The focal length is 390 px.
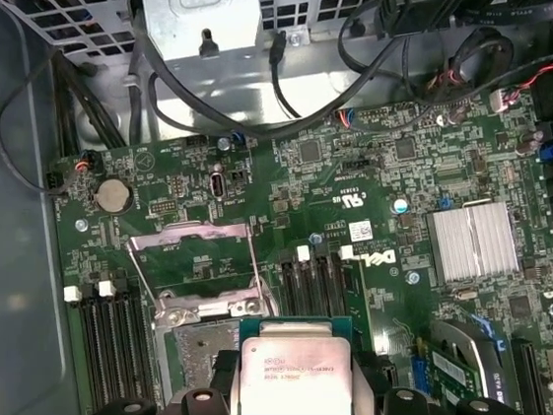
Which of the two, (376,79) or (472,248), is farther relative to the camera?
(376,79)

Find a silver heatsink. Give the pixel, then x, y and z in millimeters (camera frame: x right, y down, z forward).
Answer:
(473, 242), at (115, 20, 228)

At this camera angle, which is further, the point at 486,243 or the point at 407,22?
the point at 486,243

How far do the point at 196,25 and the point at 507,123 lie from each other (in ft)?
0.64

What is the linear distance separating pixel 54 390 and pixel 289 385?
0.15m

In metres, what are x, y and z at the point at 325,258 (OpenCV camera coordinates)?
(0.029, 0.030, 0.228)

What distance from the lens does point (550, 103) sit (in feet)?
0.75

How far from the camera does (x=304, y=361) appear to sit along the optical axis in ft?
0.48

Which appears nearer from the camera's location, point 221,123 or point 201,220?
point 221,123

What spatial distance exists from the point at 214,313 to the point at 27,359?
0.10 meters

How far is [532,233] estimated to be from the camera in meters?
0.24

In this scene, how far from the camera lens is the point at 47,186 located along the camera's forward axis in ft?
0.77

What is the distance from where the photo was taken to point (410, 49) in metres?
0.25

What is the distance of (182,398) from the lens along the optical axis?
10.9 centimetres

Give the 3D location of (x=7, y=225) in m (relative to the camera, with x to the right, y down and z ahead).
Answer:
(-0.140, 0.009, 0.200)

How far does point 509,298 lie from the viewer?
0.772 ft

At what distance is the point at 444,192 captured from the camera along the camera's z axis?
240 millimetres

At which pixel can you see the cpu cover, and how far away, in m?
(190, 231), 0.237 m

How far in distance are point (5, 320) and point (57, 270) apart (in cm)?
5.0
